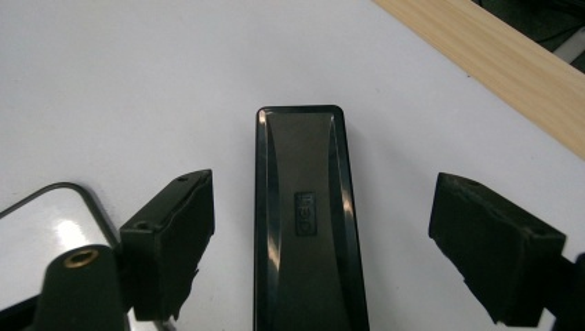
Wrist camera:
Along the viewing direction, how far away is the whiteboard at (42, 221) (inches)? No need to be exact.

I'd estimate 6 in.

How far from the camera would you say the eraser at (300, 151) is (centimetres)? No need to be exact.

That's 15 cm.

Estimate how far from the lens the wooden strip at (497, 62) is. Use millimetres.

About 235 mm from the camera.

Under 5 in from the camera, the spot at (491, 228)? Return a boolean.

true

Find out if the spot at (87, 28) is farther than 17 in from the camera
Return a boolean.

false

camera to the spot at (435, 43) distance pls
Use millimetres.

239 mm, roughly.

